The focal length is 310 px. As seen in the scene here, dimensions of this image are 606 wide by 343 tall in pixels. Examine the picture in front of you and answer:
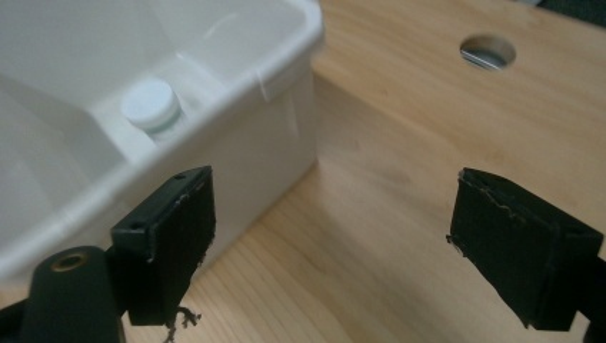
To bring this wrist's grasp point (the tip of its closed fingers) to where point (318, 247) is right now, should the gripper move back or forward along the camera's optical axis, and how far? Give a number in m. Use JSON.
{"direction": "forward", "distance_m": 0.110}

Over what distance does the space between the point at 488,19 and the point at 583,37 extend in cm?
8.5

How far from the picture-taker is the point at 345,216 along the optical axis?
0.760 feet

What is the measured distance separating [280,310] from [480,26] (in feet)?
1.08

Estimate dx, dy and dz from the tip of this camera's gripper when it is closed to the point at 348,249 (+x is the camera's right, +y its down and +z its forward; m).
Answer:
(0.023, 0.049, 0.107)

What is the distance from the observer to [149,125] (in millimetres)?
227

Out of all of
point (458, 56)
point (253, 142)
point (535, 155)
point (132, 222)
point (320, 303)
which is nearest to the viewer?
point (132, 222)

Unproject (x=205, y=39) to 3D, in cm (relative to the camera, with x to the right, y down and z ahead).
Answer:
(-10.0, -13.6, 31.8)

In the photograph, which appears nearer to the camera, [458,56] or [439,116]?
[439,116]

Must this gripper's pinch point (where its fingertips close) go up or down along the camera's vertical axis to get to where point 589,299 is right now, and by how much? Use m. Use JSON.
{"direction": "down", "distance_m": 0.019}

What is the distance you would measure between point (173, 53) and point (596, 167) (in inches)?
15.58

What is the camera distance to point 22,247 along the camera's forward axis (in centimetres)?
10.8

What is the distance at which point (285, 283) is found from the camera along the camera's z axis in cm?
21.3

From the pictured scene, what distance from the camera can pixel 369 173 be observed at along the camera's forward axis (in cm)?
24.7

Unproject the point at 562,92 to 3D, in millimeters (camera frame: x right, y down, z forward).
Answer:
(224, -68, 265)

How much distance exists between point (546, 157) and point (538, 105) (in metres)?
0.05

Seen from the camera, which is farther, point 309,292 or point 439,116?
point 439,116

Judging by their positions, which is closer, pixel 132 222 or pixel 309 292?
pixel 132 222

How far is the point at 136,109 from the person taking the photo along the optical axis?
229mm

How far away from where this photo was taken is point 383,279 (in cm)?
20.7

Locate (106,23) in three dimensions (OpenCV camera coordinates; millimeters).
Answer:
(-181, -136, 285)

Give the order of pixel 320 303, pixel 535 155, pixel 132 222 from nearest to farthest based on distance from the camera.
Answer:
1. pixel 132 222
2. pixel 320 303
3. pixel 535 155

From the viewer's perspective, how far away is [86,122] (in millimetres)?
309

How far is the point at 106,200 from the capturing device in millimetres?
116

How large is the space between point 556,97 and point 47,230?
0.35m

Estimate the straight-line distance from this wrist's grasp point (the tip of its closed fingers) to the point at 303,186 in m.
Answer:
0.14

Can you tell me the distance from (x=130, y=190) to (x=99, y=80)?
9.68 inches
